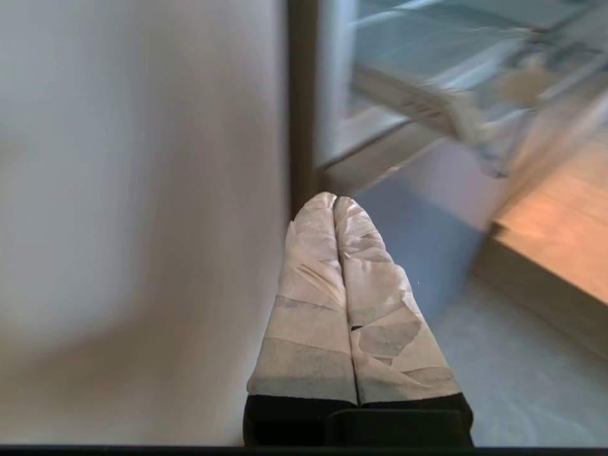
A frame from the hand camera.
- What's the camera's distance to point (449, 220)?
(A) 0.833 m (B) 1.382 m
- (A) 0.833 m
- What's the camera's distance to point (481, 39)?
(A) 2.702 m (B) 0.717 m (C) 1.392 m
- (B) 0.717 m
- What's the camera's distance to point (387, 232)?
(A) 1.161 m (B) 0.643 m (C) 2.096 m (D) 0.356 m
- (B) 0.643 m
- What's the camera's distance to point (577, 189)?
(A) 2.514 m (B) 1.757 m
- (B) 1.757 m
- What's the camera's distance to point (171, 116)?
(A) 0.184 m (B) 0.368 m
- (B) 0.368 m
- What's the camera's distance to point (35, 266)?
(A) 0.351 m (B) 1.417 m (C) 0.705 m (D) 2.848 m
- (A) 0.351 m
